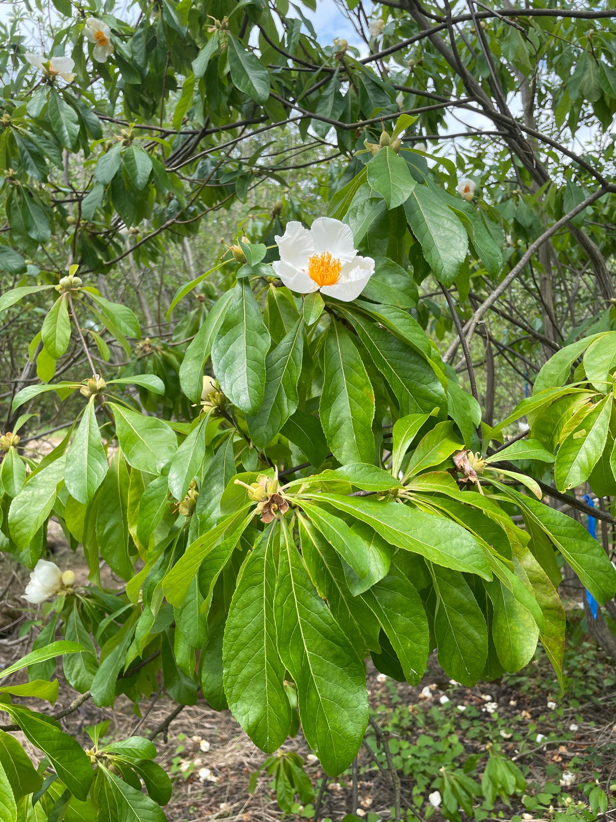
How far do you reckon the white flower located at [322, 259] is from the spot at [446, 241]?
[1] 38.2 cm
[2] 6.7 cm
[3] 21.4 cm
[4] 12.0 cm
[4]
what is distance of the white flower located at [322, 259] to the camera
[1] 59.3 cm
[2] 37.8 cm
[1]
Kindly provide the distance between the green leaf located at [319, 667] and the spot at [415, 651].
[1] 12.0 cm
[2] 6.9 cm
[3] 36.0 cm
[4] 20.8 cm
[2]
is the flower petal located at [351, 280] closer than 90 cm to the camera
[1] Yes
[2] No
[1]
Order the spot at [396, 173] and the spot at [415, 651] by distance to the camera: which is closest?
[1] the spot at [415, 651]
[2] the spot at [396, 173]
[1]
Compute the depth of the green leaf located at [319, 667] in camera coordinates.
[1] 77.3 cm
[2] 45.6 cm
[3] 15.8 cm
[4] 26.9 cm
[2]
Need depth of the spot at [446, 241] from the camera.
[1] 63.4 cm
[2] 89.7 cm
[1]
